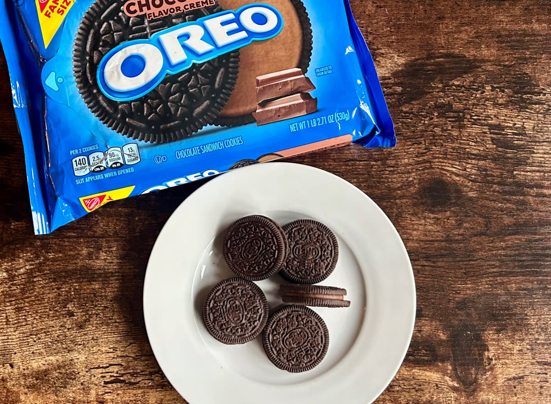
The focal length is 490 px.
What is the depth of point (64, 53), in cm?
30.7
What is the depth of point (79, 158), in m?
0.308
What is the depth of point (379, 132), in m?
0.325
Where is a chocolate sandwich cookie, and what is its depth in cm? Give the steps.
Location: (314, 296)
Endpoints: (279, 293), (349, 301)
Size in pixels = √((349 - 279)² + (301 - 293)²) = 70 px
Actual size ≈ 4.5 cm
Distance = focal length × actual size / size in pixels = 490 × 4.5 / 70 = 31.5 cm
